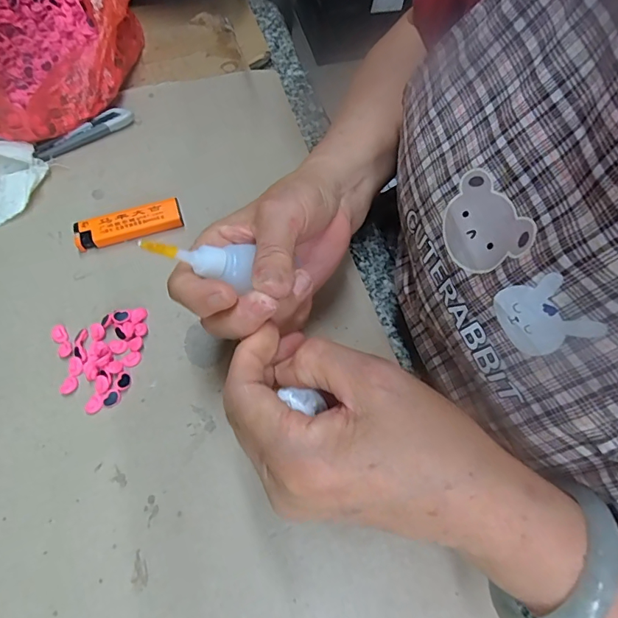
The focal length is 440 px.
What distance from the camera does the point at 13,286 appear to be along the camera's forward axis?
0.309 metres

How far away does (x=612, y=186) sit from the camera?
0.160 m

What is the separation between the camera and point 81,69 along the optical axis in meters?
0.341

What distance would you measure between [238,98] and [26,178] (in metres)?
0.196

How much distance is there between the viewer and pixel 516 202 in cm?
20.1

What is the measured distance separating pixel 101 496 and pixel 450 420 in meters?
0.208

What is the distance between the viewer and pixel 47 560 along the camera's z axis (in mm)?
247

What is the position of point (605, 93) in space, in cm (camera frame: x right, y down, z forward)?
(11.0, -8.1, 16.4)

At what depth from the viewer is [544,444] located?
0.681 ft

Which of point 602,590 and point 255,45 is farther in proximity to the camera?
point 255,45

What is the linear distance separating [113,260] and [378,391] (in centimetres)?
24.1

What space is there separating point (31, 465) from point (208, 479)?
0.111 m

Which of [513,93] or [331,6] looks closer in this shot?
[513,93]

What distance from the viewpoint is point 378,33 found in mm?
1461

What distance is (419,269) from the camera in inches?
9.97

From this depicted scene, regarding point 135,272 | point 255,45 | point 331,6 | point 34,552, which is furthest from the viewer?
point 331,6

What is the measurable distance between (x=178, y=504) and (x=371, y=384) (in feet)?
0.511

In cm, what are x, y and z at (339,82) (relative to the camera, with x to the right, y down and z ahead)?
(10.8, -83.3, 154.2)

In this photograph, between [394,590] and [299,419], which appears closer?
[299,419]

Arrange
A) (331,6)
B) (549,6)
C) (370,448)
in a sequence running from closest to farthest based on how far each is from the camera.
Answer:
1. (370,448)
2. (549,6)
3. (331,6)

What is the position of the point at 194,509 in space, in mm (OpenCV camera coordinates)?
(-67, 115, 259)

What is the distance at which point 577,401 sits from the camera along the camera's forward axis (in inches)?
7.44

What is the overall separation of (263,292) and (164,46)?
36.5cm
